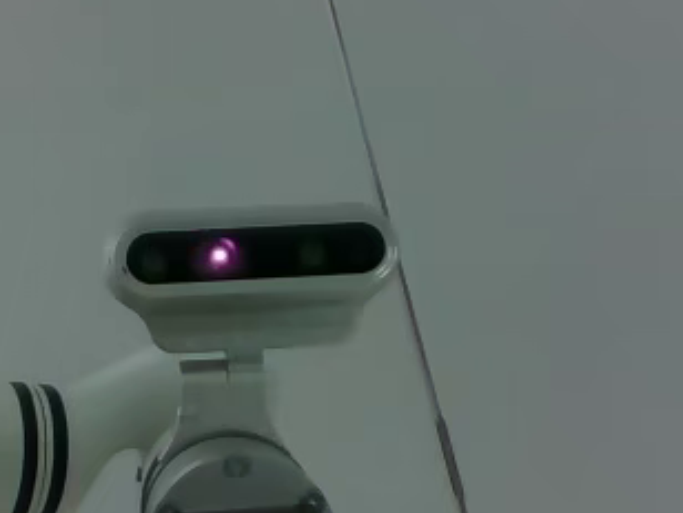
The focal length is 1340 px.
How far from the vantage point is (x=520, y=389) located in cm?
76.9

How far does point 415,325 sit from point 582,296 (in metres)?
0.09

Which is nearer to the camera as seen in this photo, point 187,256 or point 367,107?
point 187,256

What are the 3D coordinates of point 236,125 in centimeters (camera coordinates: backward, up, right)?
(-76.4, 7.4, -6.0)

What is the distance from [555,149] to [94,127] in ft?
0.85

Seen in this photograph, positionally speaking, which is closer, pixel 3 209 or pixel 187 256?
pixel 187 256

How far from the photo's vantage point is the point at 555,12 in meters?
0.77

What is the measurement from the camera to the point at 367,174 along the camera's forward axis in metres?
0.77

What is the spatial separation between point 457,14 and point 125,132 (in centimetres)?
19.8

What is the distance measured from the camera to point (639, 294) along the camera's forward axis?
2.532 ft

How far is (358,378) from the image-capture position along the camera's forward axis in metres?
0.76

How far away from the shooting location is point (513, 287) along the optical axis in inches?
30.32

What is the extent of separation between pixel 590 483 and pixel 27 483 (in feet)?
1.25

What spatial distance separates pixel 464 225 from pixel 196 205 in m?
0.15

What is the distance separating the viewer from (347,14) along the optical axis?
2.524 ft

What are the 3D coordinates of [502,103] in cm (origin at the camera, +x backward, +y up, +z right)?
(-77.2, 8.5, 9.0)

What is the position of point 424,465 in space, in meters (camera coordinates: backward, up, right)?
(-0.760, -0.118, 0.047)

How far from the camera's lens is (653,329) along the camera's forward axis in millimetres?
772

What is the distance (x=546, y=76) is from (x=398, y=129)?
8.7 centimetres

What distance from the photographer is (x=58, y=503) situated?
511mm
